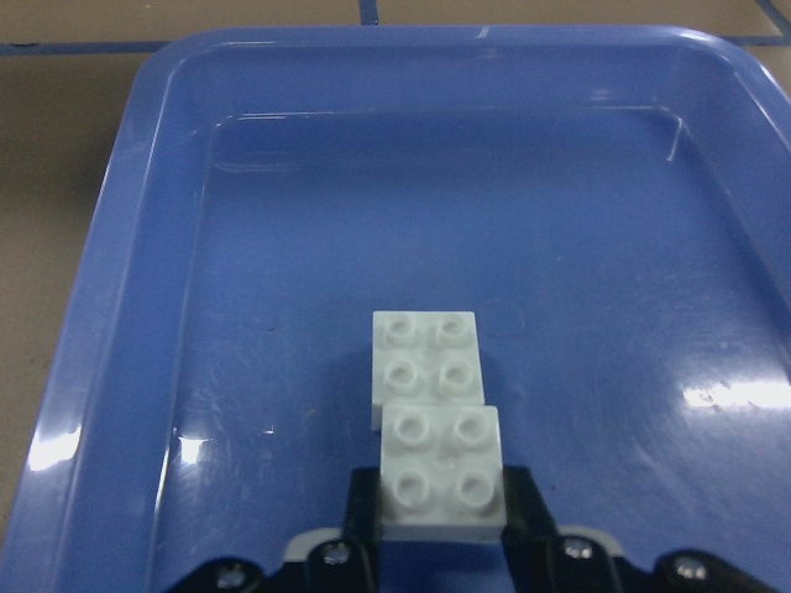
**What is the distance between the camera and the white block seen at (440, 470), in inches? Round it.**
6 in

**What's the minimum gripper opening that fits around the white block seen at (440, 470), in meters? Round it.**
0.03 m

